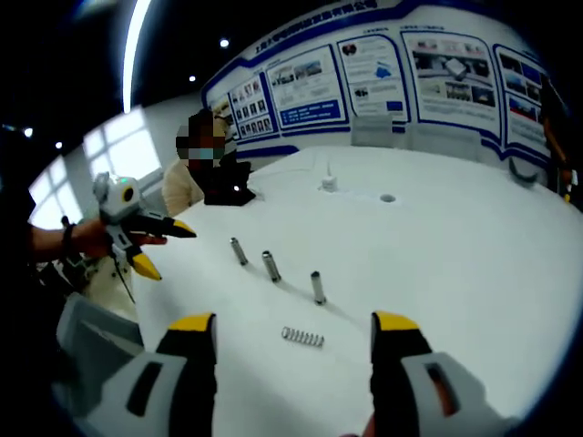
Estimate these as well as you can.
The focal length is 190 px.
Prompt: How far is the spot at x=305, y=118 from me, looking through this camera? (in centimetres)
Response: Looks like 230.8 centimetres.

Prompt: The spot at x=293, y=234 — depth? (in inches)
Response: The depth is 15.6 inches.

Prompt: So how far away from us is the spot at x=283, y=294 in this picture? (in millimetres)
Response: 270 millimetres or so.

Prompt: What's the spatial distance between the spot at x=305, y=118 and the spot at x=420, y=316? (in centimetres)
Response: About 264.0 centimetres.

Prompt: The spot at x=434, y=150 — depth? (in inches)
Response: Depth: 27.8 inches.

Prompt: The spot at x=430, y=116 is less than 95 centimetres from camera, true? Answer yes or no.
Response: no

